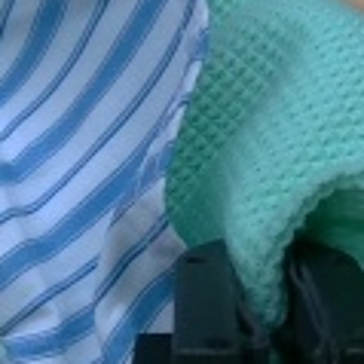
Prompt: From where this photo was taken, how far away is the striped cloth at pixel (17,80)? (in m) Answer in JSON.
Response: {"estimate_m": 0.128}

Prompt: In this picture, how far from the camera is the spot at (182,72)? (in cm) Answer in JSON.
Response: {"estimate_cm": 10.7}

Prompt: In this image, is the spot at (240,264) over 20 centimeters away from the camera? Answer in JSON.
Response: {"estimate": false}

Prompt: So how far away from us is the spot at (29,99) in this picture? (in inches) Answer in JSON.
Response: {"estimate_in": 5.0}

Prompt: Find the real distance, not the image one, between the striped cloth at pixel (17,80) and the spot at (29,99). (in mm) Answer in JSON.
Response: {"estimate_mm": 4}

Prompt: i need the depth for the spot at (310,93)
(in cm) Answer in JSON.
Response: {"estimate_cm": 9.6}

